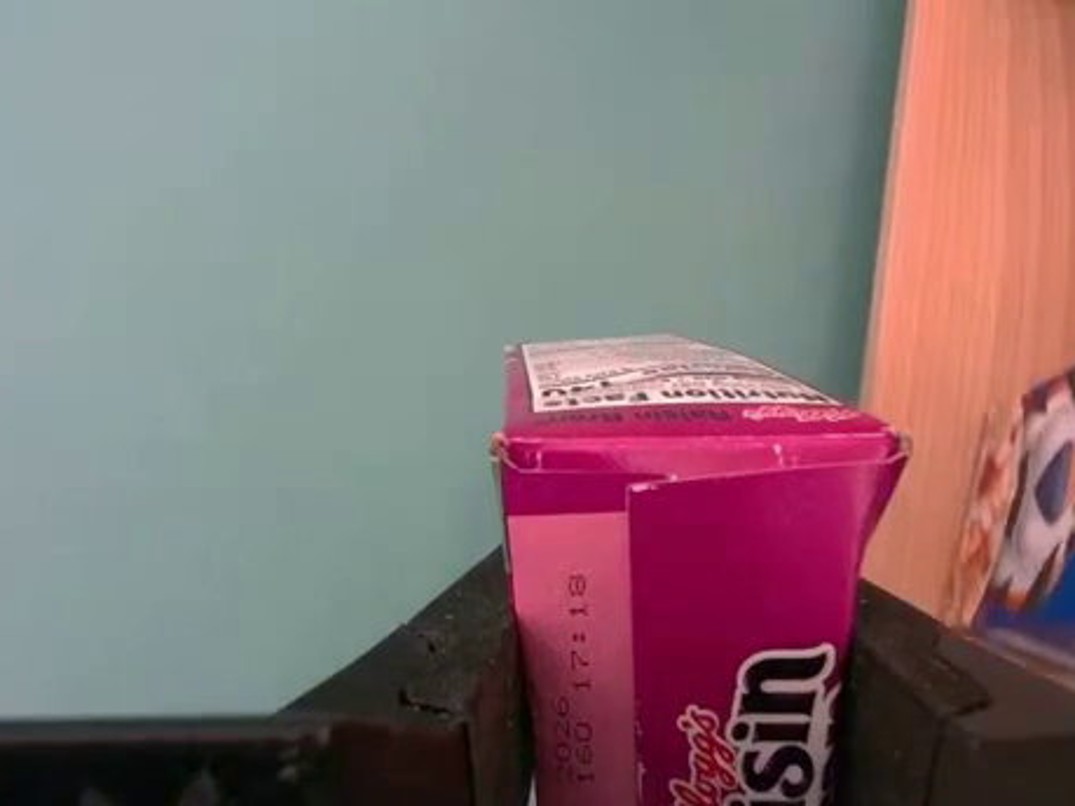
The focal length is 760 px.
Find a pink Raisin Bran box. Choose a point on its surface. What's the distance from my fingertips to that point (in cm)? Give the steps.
Where the fingertips would meet: at (653, 562), depth ~ 11.0 cm
Pink Raisin Bran box: at (699, 481), depth ~ 6.8 cm
Ahead = object depth - fingertip depth = 6.8 - 11.0 = -4.2 cm
Right of the fingertips ~ 0.0 cm
Down from the fingertips ~ -1.4 cm
Straight-line distance = sqrt(ahead**2 + right**2 + down**2) = sqrt((-4.2)**2 + 0.0**2 + (-1.4)**2) = 4.4 cm
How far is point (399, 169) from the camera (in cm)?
30.6
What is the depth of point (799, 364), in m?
0.293
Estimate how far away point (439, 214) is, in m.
0.302
